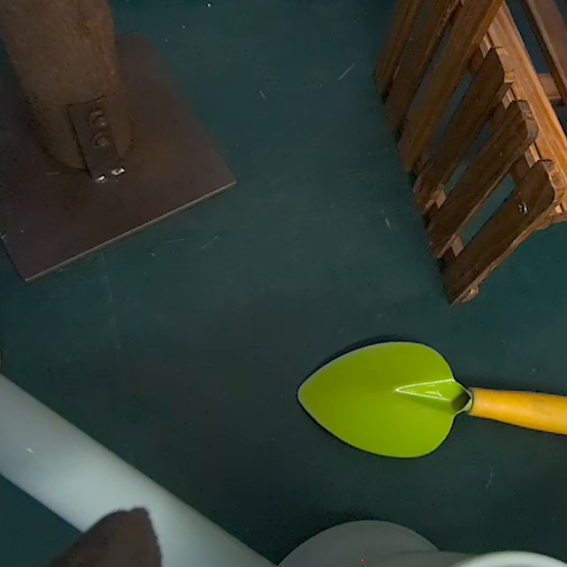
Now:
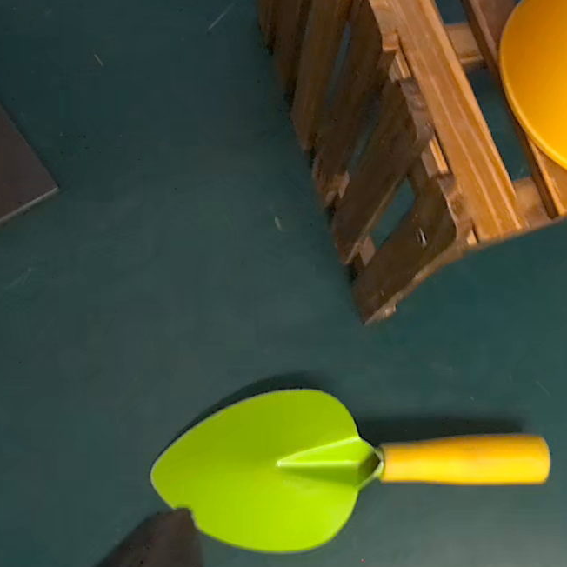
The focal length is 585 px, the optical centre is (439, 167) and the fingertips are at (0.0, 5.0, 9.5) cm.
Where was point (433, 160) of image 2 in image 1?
[535, 153]
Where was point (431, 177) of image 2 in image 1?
[536, 163]
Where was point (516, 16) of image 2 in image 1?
out of view
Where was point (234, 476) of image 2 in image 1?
[362, 396]
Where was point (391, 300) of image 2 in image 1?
[477, 279]
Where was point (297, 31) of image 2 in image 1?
[417, 81]
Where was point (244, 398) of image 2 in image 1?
[367, 345]
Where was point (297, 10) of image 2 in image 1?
[421, 64]
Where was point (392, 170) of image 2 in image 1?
[500, 165]
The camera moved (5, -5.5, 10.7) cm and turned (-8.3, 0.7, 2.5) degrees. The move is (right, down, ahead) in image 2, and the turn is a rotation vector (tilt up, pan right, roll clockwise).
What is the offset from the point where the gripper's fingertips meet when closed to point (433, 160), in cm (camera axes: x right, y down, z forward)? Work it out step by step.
Match in image 1: (535, 153)
Lens distortion: small
Without the rotation = (535, 153) rotated by (8.3, -0.7, -2.5) degrees = (526, 63)
Parallax in y = 63 - 160 = -97 px
Pixels from centre = 63 - 167 = -104 px
Depth = (focal length * move down - pixels from centre * move ahead) / parallax = (585 * (-5.5) - (-104) * 10.7) / (-97) = (-3217.5 - (-1112.8)) / (-97) = -2104.7 / (-97) = 21.7 cm
Right of the camera = (x - centre x) * depth / focal length = (433 - 439) * 21.7 / 585 = -0.2 cm
Down from the camera = (y - centre y) * depth / focal length = (160 - 167) * 21.7 / 585 = -0.3 cm
From the fingertips = (right, down, depth) - fingertips = (-0.2, -0.3, 21.7) - (0.0, 5.0, 9.5) = (-0.2, -5.3, 12.2) cm
Is that point where the fingertips would close? no
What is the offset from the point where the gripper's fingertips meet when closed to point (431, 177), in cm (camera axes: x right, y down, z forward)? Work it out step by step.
Match in image 1: (536, 163)
Lens distortion: small
Without the rotation = (536, 163) rotated by (8.3, -0.7, -2.5) degrees = (528, 74)
Parallax in y = 74 - 177 = -103 px
Pixels from centre = 74 - 167 = -93 px
Depth = (focal length * move down - pixels from centre * move ahead) / parallax = (585 * (-5.5) - (-93) * 10.7) / (-103) = (-3217.5 - (-995.1)) / (-103) = -2222.4 / (-103) = 21.6 cm
Right of the camera = (x - centre x) * depth / focal length = (431 - 439) * 21.6 / 585 = -0.3 cm
Down from the camera = (y - centre y) * depth / focal length = (177 - 167) * 21.6 / 585 = 0.4 cm
From the fingertips = (right, down, depth) - fingertips = (-0.3, 0.4, 21.6) - (0.0, 5.0, 9.5) = (-0.3, -4.6, 12.1) cm
Is that point where the fingertips would close? no
